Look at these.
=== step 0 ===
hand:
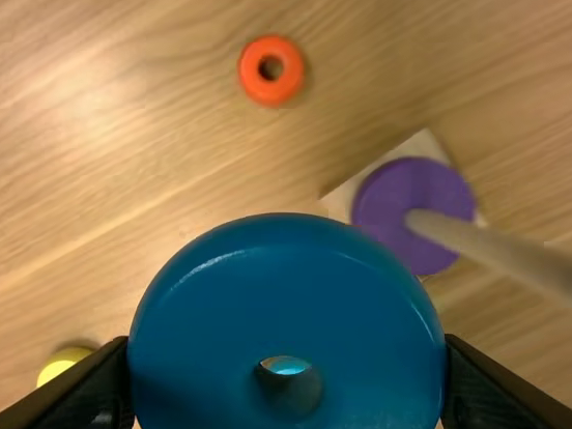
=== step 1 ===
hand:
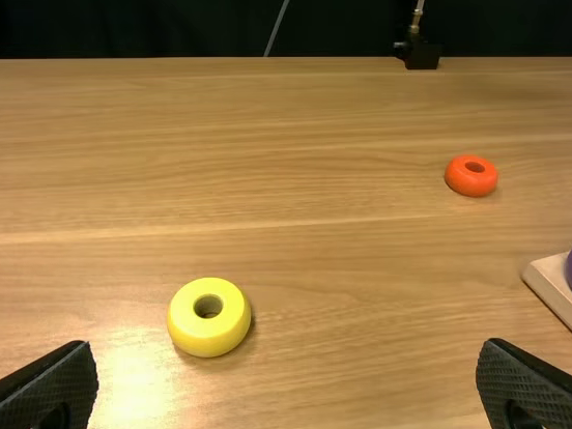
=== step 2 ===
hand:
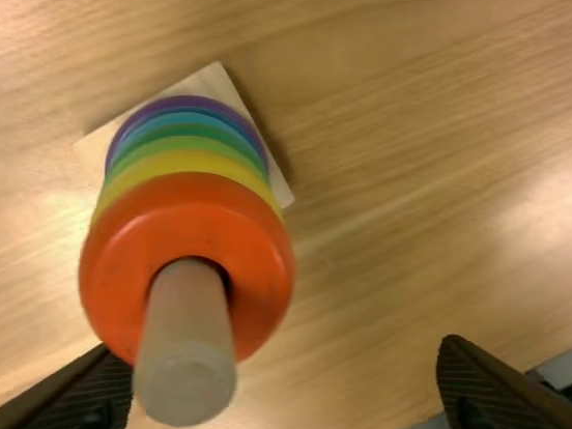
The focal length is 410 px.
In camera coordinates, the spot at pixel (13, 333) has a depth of 23.4 centimeters.
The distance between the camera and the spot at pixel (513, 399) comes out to 6.8 centimeters.
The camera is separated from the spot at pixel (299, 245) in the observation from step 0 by 7.3 centimeters.
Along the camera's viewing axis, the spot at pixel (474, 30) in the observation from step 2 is 24.1 centimeters out.
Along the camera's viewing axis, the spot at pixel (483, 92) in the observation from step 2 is 25.3 centimeters out.
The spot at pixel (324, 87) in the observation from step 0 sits 27.8 centimeters from the camera.
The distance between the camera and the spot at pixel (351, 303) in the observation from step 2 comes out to 27.6 centimeters.
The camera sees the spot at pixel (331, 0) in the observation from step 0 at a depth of 27.1 centimeters.
